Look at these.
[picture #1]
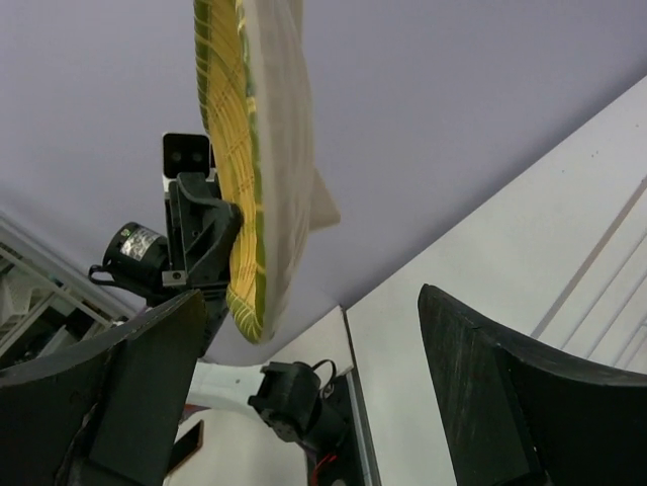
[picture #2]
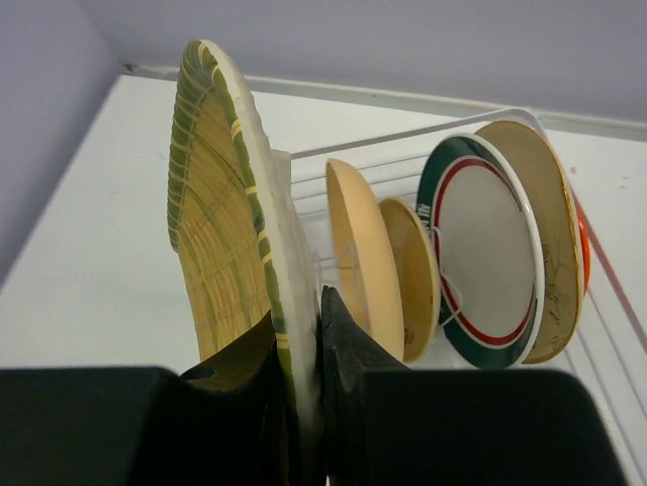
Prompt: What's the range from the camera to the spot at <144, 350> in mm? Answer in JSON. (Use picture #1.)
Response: {"result_mm": 101}

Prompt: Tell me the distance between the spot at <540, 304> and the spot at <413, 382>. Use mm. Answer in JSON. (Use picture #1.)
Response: {"result_mm": 194}

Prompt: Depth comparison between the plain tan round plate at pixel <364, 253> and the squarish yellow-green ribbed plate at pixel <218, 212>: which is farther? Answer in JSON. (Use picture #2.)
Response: {"result": "plain tan round plate"}

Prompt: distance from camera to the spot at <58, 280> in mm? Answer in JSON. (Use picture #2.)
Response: {"result_mm": 490}

